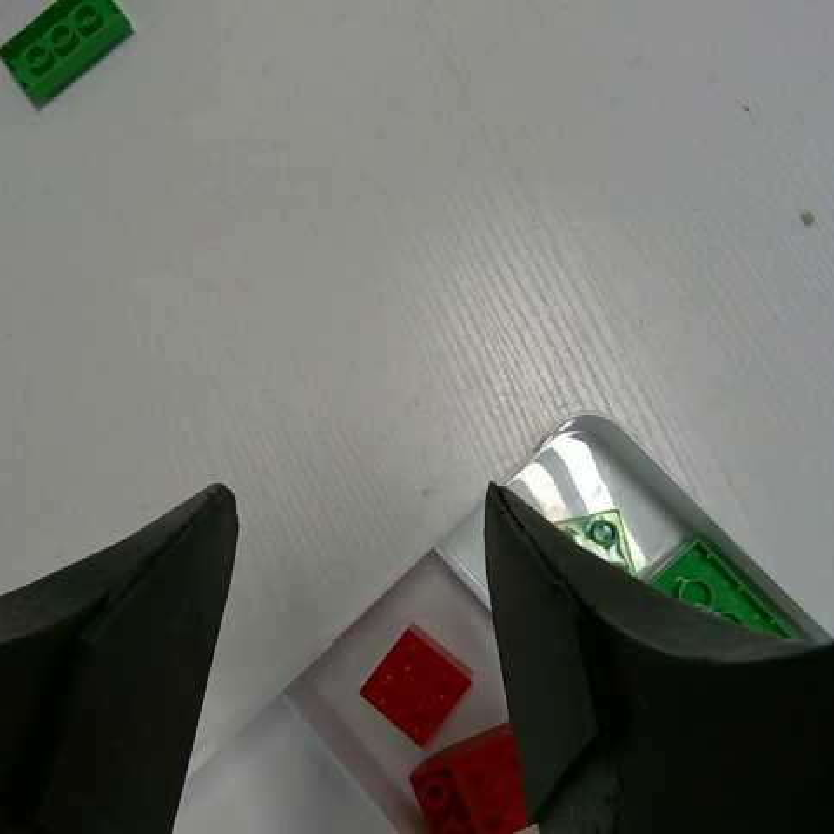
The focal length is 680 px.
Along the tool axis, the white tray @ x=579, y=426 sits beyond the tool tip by 98 mm.
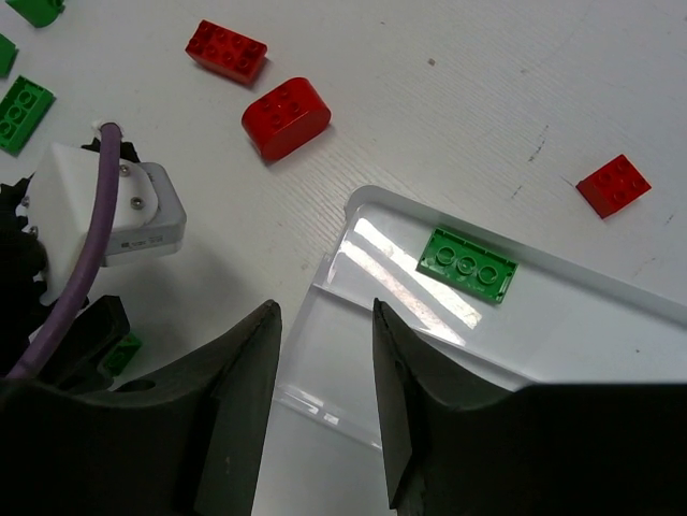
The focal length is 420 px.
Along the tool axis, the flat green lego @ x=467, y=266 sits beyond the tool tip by 110 mm.
